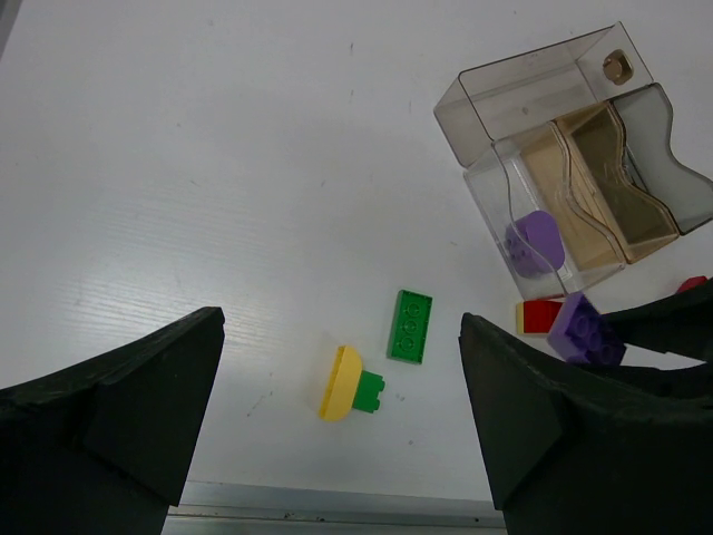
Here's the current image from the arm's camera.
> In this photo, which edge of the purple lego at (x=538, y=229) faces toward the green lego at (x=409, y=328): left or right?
left
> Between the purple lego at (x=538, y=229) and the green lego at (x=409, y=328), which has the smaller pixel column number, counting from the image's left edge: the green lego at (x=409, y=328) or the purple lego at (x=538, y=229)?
the green lego
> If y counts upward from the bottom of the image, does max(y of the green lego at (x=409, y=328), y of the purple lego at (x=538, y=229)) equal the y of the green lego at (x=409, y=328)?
no
